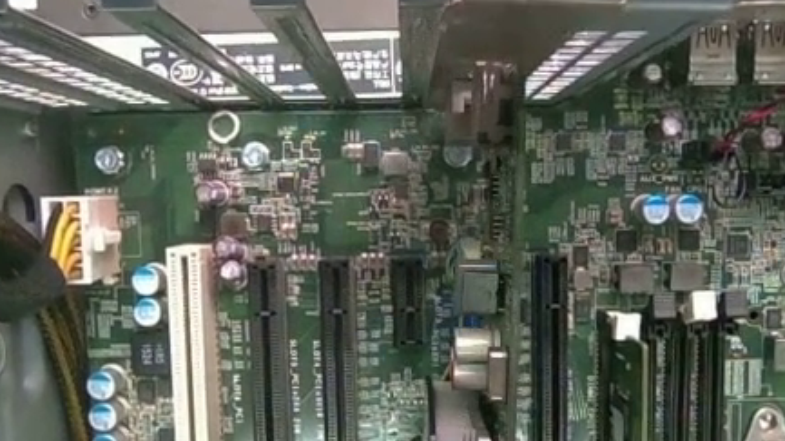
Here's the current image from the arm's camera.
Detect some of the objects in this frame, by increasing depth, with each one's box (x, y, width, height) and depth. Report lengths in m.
- blue silver capacitor: [131, 263, 36, 35], 0.201 m
- blue silver capacitor: [132, 298, 31, 30], 0.202 m
- blue silver capacitor: [671, 194, 34, 33], 0.203 m
- blue silver capacitor: [87, 397, 44, 35], 0.203 m
- blue silver capacitor: [85, 363, 46, 38], 0.203 m
- blue silver capacitor: [631, 194, 40, 33], 0.203 m

